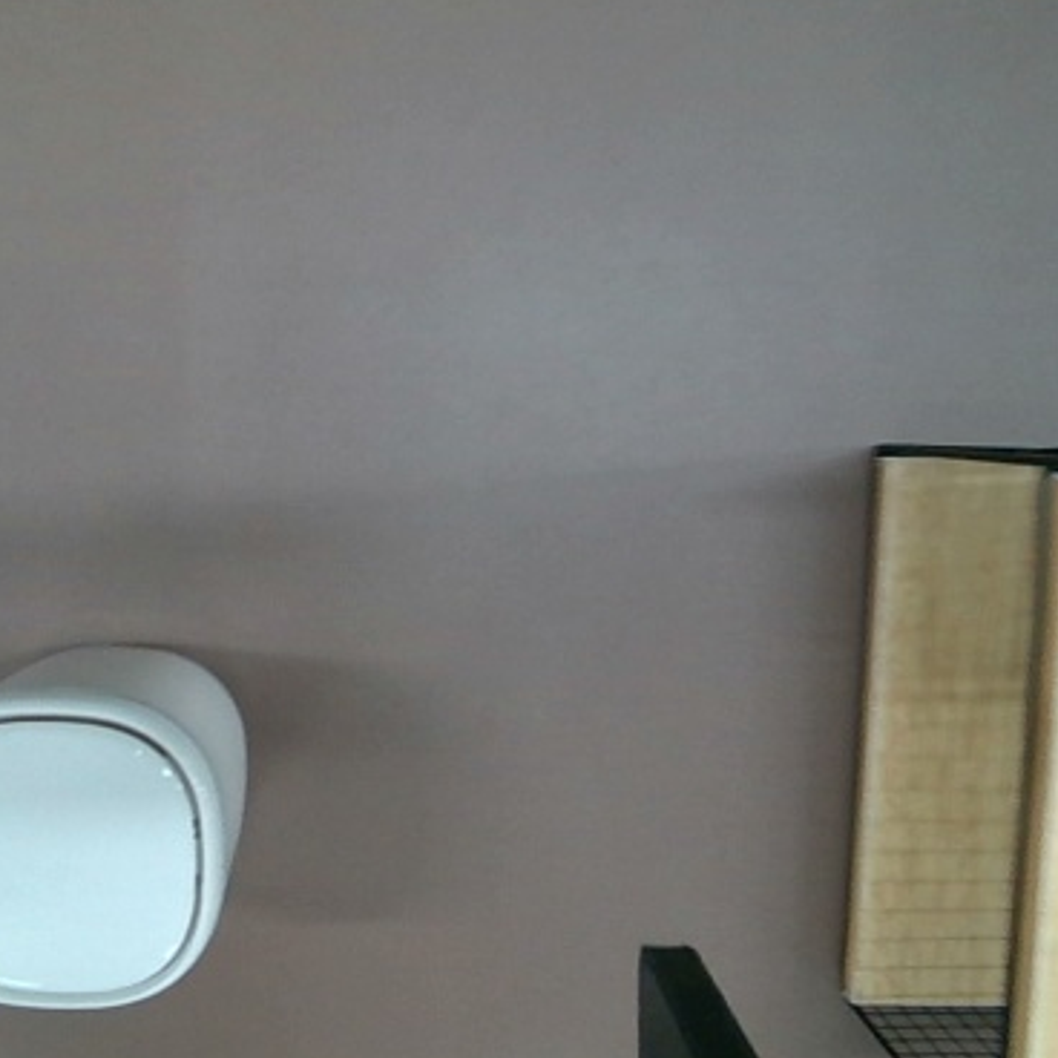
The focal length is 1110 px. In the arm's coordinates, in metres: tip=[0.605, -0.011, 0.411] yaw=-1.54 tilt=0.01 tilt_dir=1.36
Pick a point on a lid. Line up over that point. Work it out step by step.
Lid: at (50, 863)
Going straight down, the gripper lands at: (386, 563)
Error right in the picture: about -0.137 m
Error up in the picture: about -0.103 m
Picture right, in the arm's axes = (cos(yaw), sin(yaw)) = (cos(-1.54), sin(-1.54)) = (0.031, -1.000)
Picture up, in the arm's axes = (-sin(yaw), cos(yaw)) = (1.000, 0.031)
Move = error right * picture right + error up * picture up = -0.137 * (0.031, -1.000) + (-0.103) * (1.000, 0.031) = (-0.107, 0.134) m
Goal = tip + move = (0.605, -0.011) + (-0.107, 0.134) = (0.498, 0.123) m
Length of the move = sqrt((-0.107)^2 + 0.134^2) = 0.171 m
Lined up before the move (within 0.02 m)? 0.171 >= 0.02, so no
